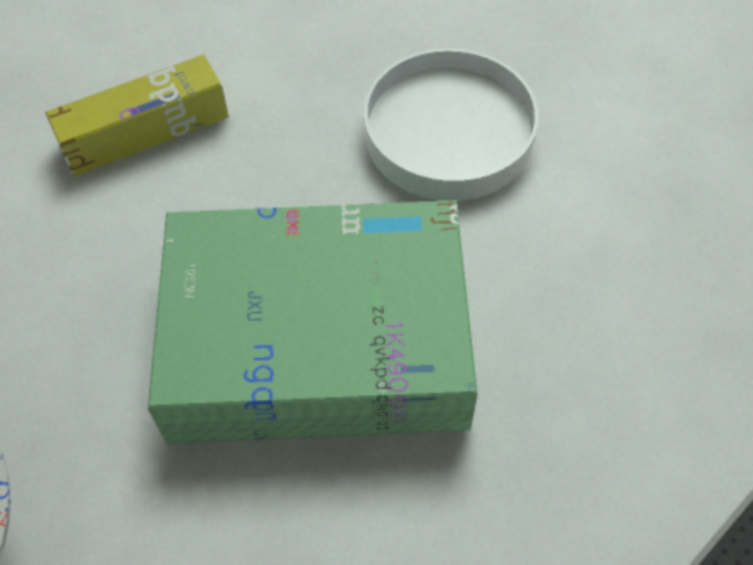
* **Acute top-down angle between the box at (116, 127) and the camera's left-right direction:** 27 degrees
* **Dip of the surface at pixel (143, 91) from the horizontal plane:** 0 degrees
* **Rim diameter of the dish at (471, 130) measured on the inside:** 6.2 centimetres
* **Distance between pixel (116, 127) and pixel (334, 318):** 11.9 centimetres
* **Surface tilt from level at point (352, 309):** 0 degrees
